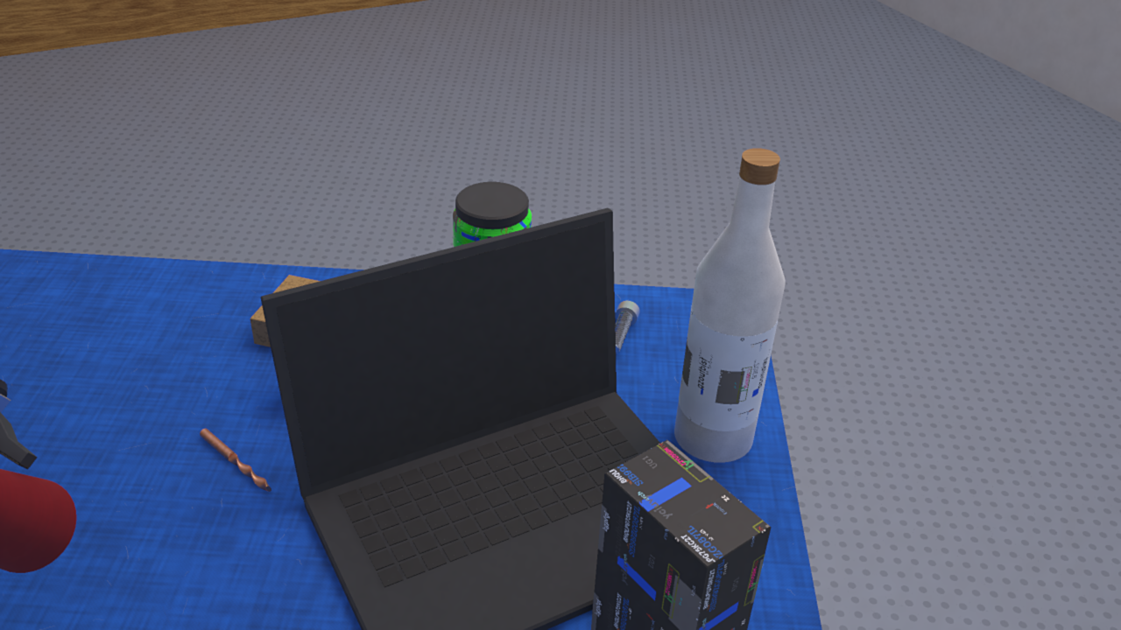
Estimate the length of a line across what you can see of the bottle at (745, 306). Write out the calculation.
True size ≈ 7.3 cm
Edges: (693, 298), (779, 311)
Size in the image = sqrt((779 - 693)^2 + (311 - 298)^2) = 87 px
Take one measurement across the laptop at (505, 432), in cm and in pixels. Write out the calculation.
True size ≈ 32.1 cm
Edges: (296, 476), (629, 407)
Size in the image = sqrt((629 - 296)^2 + (476 - 407)^2) = 340 px
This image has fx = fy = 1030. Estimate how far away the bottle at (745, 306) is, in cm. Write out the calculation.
Depth = focal length * true size / size in the image = 1030 * 7.3 / 87 = 86.4 cm
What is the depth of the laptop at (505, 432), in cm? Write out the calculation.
Depth = focal length * true size / size in the image = 1030 * 32.1 / 340 = 97.2 cm
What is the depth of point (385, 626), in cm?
79.3
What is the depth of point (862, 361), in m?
2.593
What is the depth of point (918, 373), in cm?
256.4
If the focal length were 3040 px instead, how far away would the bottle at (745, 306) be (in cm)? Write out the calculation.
Depth = focal length * true size / size in the image = 3040 * 7.3 / 87 = 255.1 cm
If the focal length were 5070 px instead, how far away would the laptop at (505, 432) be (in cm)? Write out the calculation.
Depth = focal length * true size / size in the image = 5070 * 32.1 / 340 = 478.7 cm
